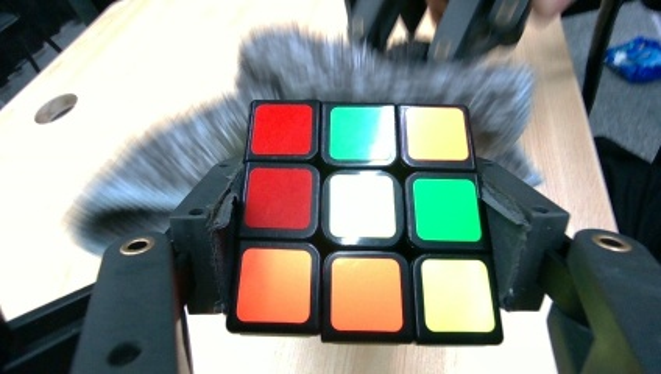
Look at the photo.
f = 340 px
The puzzle cube — depth? Answer in a sentence. Measured from the camera, the puzzle cube is 3.5 inches away.
how wide would u say the puzzle cube is
Answer in a sentence. The true width of the puzzle cube is 2.5 inches.
